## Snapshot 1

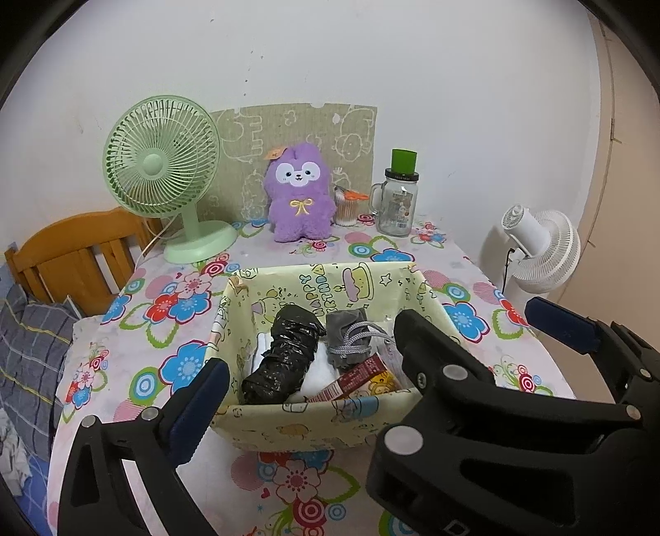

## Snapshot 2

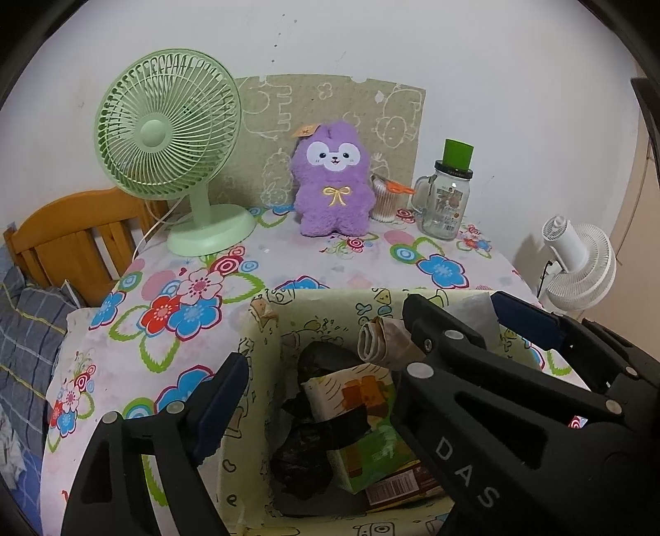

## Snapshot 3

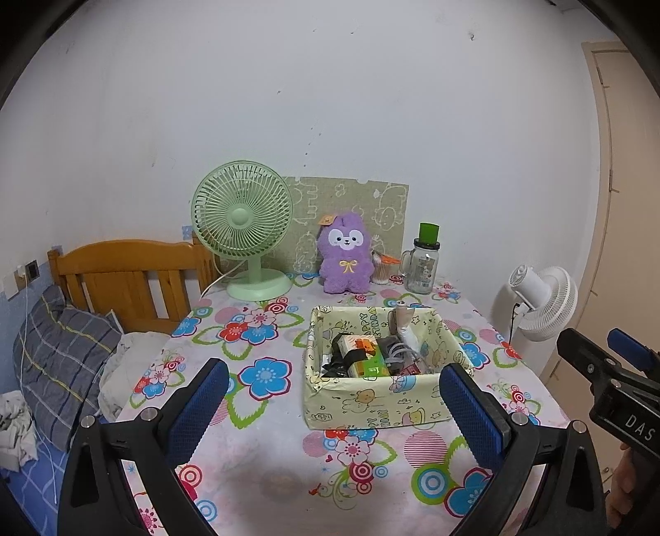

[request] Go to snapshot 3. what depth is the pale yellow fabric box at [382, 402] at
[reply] 25.8 cm
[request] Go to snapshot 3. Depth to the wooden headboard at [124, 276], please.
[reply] 69.1 cm
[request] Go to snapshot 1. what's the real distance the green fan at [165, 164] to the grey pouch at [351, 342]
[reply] 37.0 cm
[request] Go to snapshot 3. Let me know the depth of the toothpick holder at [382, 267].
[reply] 69.4 cm
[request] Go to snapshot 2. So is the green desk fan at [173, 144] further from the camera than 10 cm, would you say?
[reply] yes
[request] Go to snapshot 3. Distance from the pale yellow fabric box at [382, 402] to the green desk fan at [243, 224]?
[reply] 40.8 cm
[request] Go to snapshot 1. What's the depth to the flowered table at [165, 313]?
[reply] 33.2 cm
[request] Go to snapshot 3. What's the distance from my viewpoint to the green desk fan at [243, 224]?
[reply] 47.7 cm
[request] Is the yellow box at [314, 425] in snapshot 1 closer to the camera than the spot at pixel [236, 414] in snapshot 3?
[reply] yes
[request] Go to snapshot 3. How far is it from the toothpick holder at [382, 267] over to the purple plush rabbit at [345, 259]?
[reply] 12.0 cm
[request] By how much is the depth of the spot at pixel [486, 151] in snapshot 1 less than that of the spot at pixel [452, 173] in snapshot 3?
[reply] 9.8 cm
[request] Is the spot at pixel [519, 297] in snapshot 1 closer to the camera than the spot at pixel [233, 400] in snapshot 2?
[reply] no
